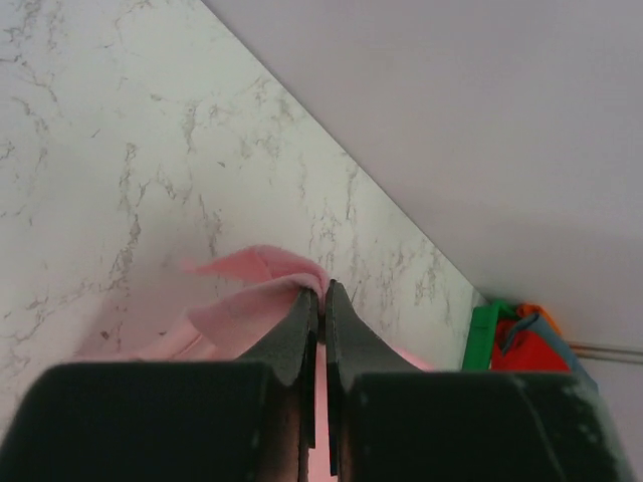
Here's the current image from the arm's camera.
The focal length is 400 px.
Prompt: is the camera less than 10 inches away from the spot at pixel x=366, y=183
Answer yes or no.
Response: No

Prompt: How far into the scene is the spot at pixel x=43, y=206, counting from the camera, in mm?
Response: It's about 397 millimetres away.

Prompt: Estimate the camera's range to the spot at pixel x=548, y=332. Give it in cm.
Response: About 80.8 centimetres.

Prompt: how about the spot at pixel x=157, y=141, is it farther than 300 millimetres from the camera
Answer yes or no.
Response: Yes

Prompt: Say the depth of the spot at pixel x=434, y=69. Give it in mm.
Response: 479 millimetres from the camera.

